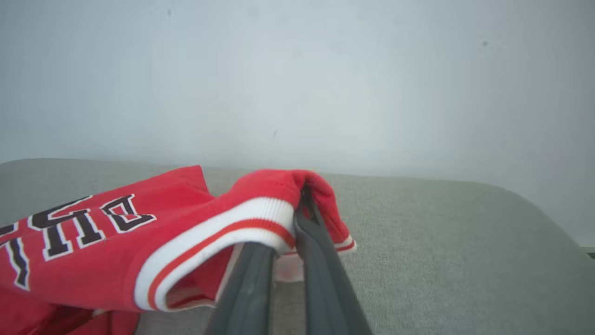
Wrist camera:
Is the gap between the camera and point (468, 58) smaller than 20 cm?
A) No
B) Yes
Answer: A
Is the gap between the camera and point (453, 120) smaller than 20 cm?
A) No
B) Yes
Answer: A
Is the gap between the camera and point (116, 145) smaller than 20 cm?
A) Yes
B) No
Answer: B
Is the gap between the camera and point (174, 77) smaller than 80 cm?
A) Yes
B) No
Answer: A
